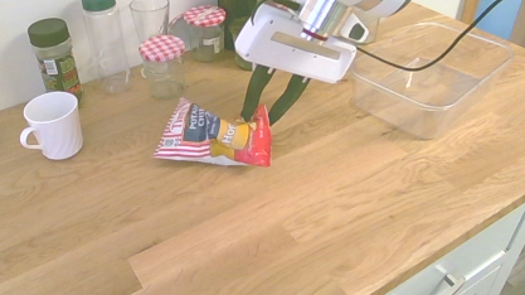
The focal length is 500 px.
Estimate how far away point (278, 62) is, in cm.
72.0
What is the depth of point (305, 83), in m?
0.774
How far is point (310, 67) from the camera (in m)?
0.749
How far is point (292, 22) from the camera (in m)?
0.689
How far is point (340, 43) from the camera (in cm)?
73.2
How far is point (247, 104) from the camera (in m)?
0.767
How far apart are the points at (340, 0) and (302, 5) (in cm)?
9.1
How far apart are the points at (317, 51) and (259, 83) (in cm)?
9.9
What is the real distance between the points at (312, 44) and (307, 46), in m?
0.009
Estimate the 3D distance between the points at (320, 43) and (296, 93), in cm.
8.9
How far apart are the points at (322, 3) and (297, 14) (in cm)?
3.8
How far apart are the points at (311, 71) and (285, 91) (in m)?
0.058
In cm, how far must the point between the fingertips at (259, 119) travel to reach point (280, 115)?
3.3
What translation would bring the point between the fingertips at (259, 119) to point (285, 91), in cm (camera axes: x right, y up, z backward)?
4.0, 4.4, 0.4
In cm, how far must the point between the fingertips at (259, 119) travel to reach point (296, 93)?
7.0
